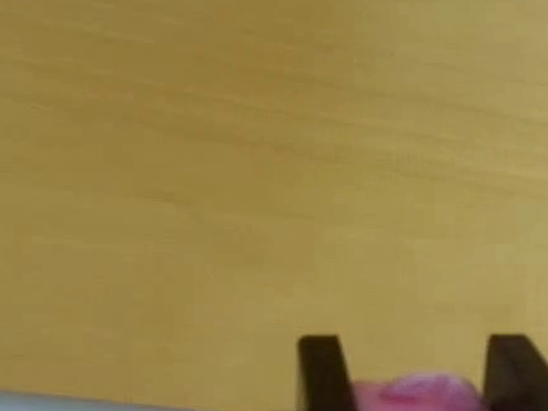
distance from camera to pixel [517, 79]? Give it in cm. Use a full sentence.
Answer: From the lens, pixel [517, 79] is about 27.3 centimeters away.
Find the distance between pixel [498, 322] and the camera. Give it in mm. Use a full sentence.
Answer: Pixel [498, 322] has a depth from the camera of 337 millimeters.
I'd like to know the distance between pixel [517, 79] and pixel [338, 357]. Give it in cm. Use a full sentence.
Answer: A string stretched from pixel [517, 79] to pixel [338, 357] would measure 14.7 centimeters.
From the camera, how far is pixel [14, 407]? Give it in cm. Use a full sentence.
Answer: The depth of pixel [14, 407] is 36.6 centimeters.
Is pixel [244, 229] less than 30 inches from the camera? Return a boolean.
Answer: True
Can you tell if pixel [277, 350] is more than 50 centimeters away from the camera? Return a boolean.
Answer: False
